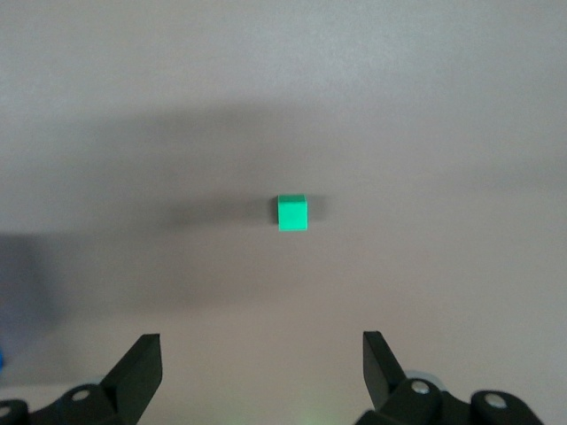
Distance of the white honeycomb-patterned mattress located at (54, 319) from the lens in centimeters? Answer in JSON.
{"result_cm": null}
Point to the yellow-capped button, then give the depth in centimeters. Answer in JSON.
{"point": null, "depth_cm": null}
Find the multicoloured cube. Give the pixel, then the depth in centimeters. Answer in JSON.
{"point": null, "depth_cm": null}
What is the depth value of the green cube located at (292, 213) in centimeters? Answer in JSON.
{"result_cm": 42.1}
